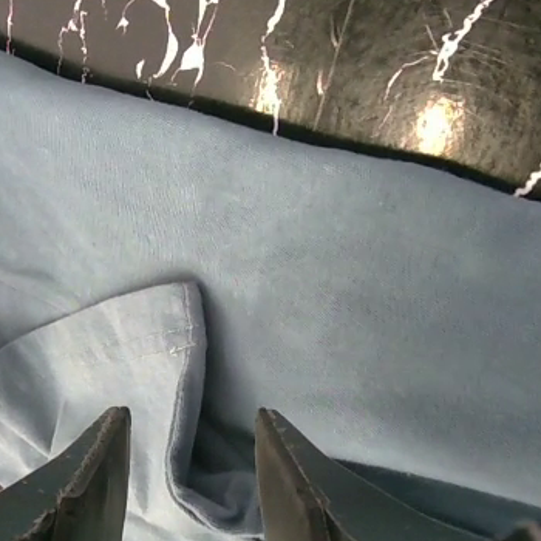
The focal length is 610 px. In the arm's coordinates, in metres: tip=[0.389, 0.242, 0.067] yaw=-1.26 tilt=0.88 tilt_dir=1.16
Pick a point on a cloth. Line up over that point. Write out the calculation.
Cloth: pixel (458, 334)
Spot straight below the gripper: (307, 363)
Gap right in the picture ≈ 0.042 m
Gap up in the picture ≈ 0.018 m
Picture right, in the arm's axes = (cos(yaw), sin(yaw)) = (cos(-1.26), sin(-1.26)) = (0.306, -0.952)
Picture up, in the arm's axes = (-sin(yaw), cos(yaw)) = (0.952, 0.306)
Move = gap right × picture right + gap up × picture up = 0.042 × (0.306, -0.952) + 0.018 × (0.952, 0.306) = (0.030, -0.034) m
New position = tip + move = (0.389, 0.242) + (0.030, -0.034) = (0.419, 0.208) m
Distance to move = √(0.030² + (-0.034)²) = 0.045 m
Lined up to begin with (within 0.02 m)? 0.045 ≥ 0.02, so no
